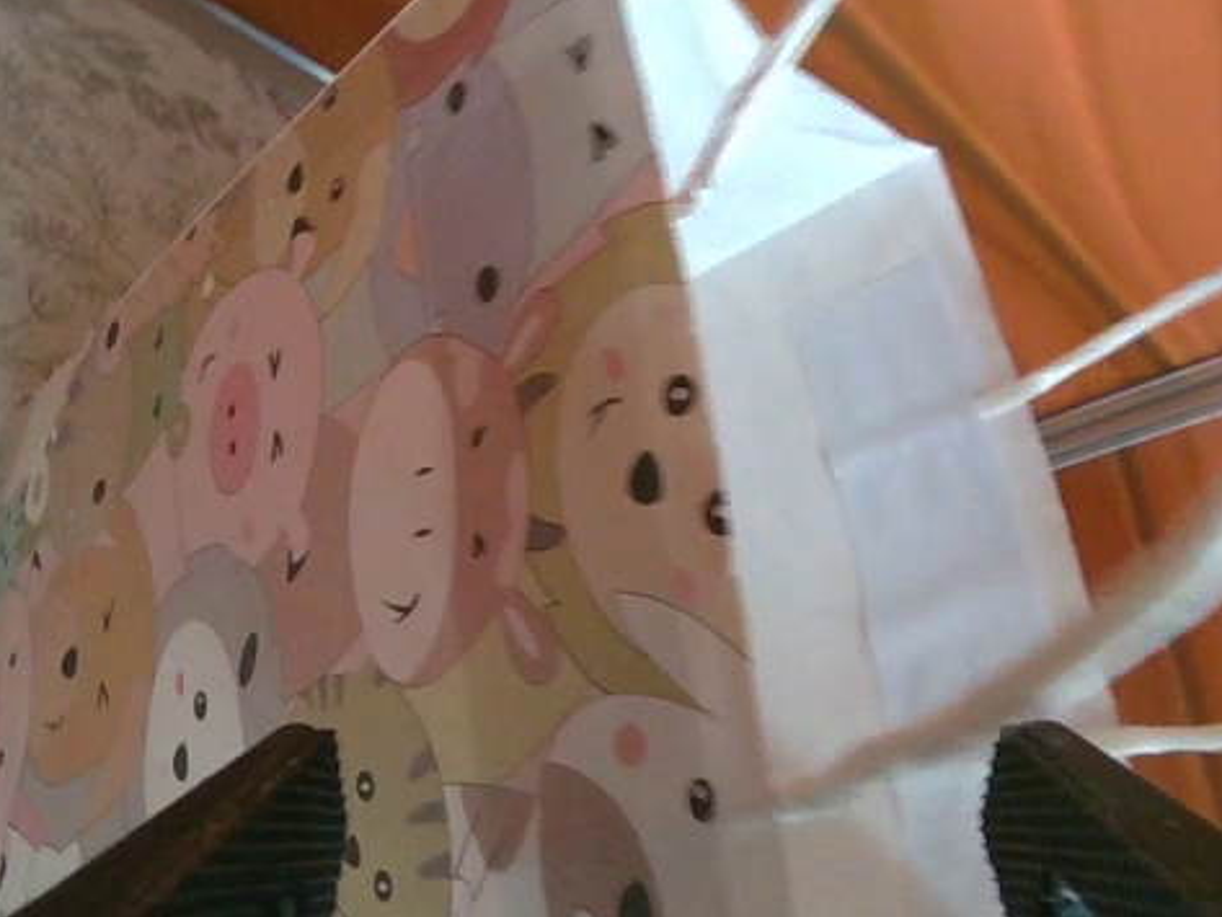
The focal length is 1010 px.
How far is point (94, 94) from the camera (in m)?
0.379
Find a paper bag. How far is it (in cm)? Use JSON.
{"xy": [479, 463], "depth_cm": 15.0}
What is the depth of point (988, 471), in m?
0.232
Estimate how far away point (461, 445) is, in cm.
15.4
